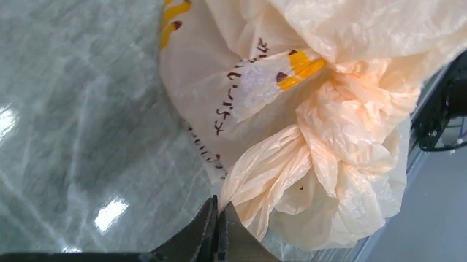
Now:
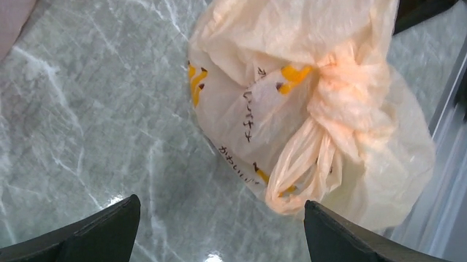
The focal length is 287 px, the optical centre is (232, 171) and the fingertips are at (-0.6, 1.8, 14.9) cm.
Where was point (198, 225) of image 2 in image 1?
[134, 206]
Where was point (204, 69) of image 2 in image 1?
out of view
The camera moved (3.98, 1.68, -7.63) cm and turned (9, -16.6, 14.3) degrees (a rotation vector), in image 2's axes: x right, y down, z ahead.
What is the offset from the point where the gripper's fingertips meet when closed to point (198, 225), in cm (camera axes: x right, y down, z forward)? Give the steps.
In image 1: (134, 206)
Lens distortion: small
Corrected for the turn = (134, 206) rotated by (-9, 16.6, -14.3) degrees = (235, 263)
Shift in y = 263 - 225 = 38 px
Pixels from centre = 263 - 171 = 92 px
Depth = (focal length · move down - pixels from centre · move ahead) / shift = (287 · 1.68 - 92 · (-7.63)) / 38 = (482.16 - (-701.96)) / 38 = 1184.12 / 38 = 31.2 cm
Right of the camera = (x - centre x) · depth / focal length = (198 - 232) · 31.2 / 287 = -3.7 cm
Down from the camera = (y - centre y) · depth / focal length = (225 - 171) · 31.2 / 287 = 5.9 cm
Offset = (right, down, depth) - fingertips = (-3.7, 5.9, 31.2) - (-0.6, 1.8, 14.9) = (-3.1, 4.1, 16.3) cm
If I closed now, would that point be between the fingertips? no
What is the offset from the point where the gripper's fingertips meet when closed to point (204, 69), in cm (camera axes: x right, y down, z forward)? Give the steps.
In image 1: out of view, so can't triangulate
Depth by eye ≈ 29.6 cm
Right of the camera = (x - centre x) · depth / focal length = (204 - 232) · 29.6 / 287 = -2.9 cm
Down from the camera = (y - centre y) · depth / focal length = (69 - 171) · 29.6 / 287 = -10.5 cm
Offset = (right, down, depth) - fingertips = (-2.9, -10.5, 29.6) - (-0.6, 1.8, 14.9) = (-2.3, -12.3, 14.7) cm
If I closed now, would that point be between the fingertips? no
